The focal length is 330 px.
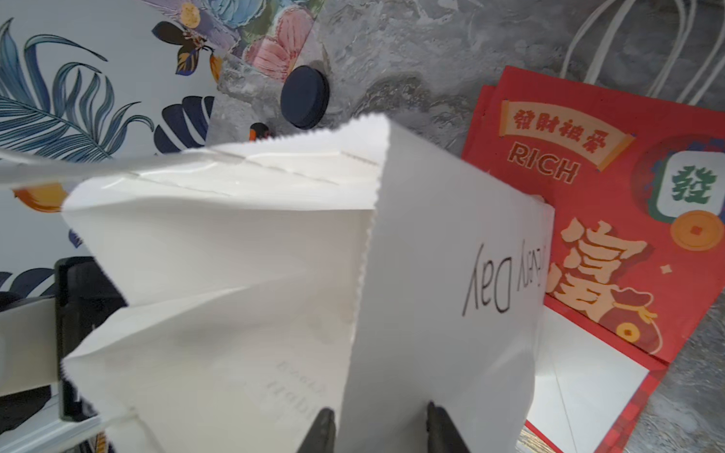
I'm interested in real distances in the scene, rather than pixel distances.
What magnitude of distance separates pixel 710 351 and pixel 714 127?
0.499 ft

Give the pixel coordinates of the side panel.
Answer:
[387, 311]

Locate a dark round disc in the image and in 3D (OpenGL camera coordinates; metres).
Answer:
(305, 96), at (-0.080, 0.171, -0.480)

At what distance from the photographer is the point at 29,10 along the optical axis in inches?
20.38

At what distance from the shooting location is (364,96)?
1.443 ft

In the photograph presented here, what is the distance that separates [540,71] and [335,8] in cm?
31.7

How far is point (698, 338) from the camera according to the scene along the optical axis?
22.2 cm

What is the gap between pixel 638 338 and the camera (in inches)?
9.19

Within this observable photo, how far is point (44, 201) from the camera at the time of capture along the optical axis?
57.9cm

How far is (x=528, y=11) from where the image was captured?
32.1 cm

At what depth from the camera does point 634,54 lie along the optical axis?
262 mm

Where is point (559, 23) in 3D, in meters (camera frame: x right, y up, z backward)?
(0.187, 0.177, -0.301)

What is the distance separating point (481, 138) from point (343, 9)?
11.65 inches

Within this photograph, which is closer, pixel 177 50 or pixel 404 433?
pixel 404 433

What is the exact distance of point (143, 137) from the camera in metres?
0.662

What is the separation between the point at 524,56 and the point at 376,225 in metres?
0.334

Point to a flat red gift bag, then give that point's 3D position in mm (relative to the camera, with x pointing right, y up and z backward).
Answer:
[638,209], at (219, 13, -242)

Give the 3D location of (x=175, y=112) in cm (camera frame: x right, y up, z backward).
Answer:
(-37.2, 21.2, -69.2)

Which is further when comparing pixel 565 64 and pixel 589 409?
pixel 565 64

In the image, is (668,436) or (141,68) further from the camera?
(141,68)
